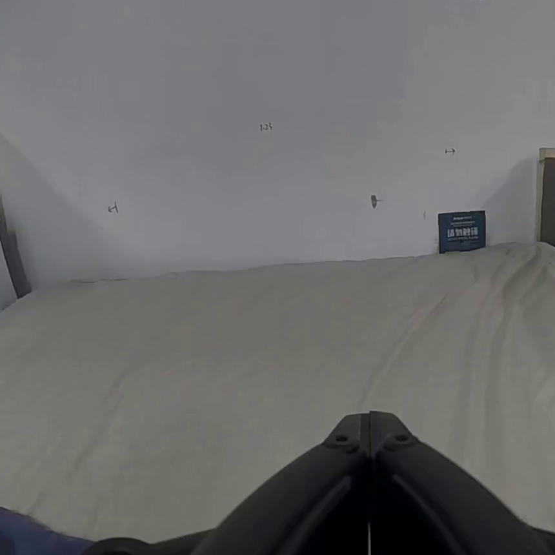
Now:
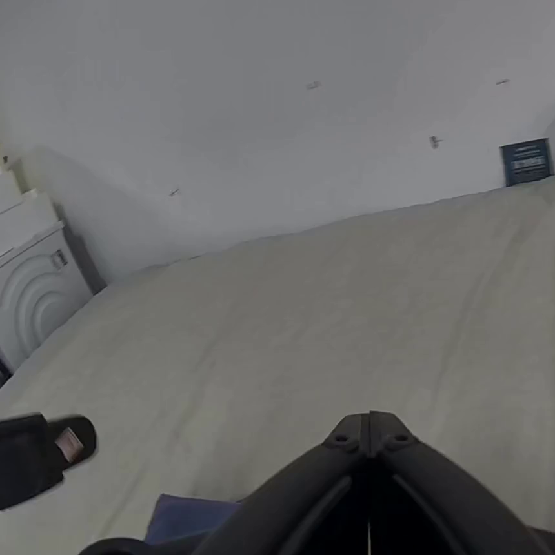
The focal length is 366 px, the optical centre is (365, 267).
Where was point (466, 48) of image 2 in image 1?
[420, 113]
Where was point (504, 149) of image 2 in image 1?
[442, 216]
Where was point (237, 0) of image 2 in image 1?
[209, 27]
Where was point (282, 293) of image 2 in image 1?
[199, 334]
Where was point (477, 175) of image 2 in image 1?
[411, 238]
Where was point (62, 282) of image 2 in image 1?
out of view
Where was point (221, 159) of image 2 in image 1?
[163, 185]
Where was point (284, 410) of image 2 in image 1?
[184, 456]
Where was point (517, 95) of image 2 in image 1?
[461, 166]
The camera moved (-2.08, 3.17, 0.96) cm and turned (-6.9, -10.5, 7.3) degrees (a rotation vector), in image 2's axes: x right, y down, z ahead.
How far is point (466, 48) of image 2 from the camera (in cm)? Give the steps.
Match in image 1: (420, 113)
Lens distortion: too large to triangulate
Depth: about 101.8 cm
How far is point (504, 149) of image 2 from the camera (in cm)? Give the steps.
Match in image 1: (442, 216)
Lens distortion: too large to triangulate
Depth: about 115.0 cm
